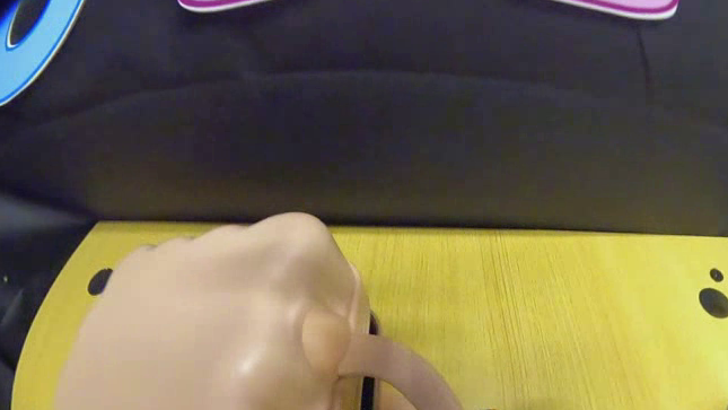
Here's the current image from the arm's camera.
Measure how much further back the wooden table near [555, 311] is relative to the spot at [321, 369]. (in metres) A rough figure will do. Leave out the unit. 0.20
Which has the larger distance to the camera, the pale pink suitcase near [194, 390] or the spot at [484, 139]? spot at [484, 139]
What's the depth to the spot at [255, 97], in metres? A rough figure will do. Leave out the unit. 0.27
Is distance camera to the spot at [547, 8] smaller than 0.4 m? yes
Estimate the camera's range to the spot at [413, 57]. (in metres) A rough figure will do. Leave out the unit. 0.24
